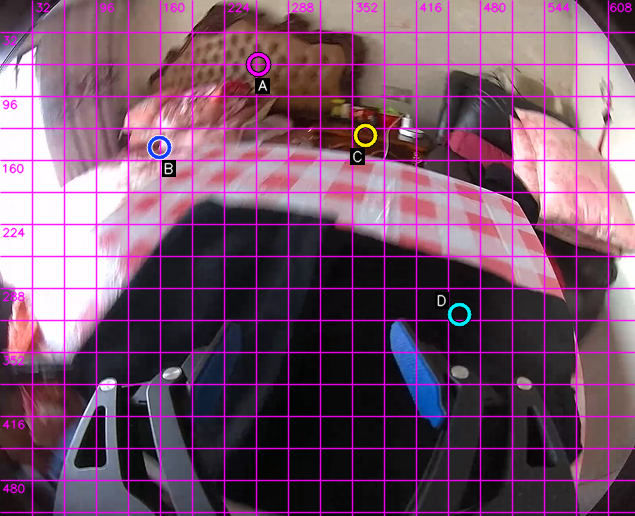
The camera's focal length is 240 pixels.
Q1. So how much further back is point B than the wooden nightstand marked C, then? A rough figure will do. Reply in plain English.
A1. Estimated 27 centimetres.

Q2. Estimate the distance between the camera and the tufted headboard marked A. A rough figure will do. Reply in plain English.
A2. About 121 centimetres from the camera.

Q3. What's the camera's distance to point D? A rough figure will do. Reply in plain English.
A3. The depth is 20 centimetres.

